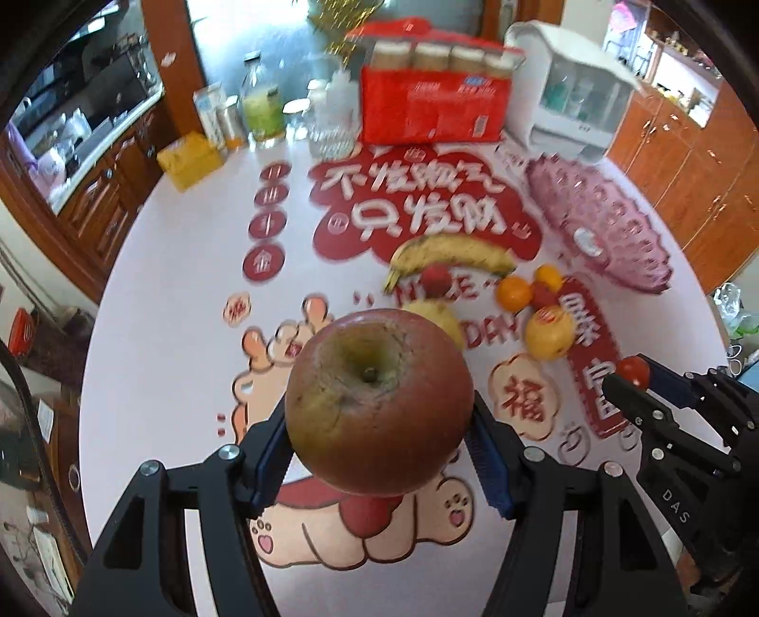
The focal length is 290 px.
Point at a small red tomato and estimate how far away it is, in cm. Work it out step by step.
Pixel: (436, 279)
Endpoints: (430, 265), (443, 297)
Apparent size = √((443 − 430)² + (297 − 265)²) = 35 px
Physical size ≈ 3.6 cm
Distance from the camera = focal length × physical size / apparent size = 290 × 3.6 / 35 = 29.8 cm
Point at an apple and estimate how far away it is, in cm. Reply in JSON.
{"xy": [380, 393], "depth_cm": 7.5}
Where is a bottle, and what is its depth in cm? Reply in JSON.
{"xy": [262, 106], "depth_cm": 39.0}
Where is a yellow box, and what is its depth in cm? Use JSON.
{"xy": [190, 157], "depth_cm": 39.8}
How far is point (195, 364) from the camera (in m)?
0.271
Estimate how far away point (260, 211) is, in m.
0.376
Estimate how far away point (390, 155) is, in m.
0.441
